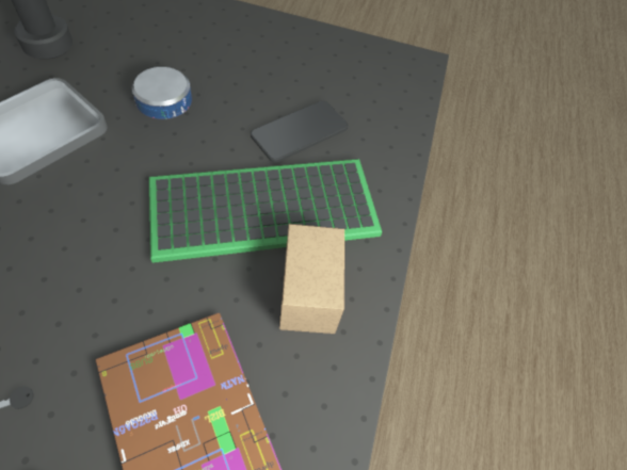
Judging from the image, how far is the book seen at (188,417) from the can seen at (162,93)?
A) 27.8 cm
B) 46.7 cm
B) 46.7 cm
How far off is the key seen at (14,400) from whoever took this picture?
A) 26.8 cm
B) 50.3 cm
B) 50.3 cm
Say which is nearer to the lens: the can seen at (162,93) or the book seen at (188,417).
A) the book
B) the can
A) the book
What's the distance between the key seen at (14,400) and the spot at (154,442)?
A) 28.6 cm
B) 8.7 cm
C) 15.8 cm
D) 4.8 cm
C) 15.8 cm
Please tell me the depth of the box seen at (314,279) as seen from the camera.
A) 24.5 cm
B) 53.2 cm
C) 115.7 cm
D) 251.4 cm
B) 53.2 cm
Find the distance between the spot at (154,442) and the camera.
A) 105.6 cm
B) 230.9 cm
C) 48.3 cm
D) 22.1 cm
C) 48.3 cm
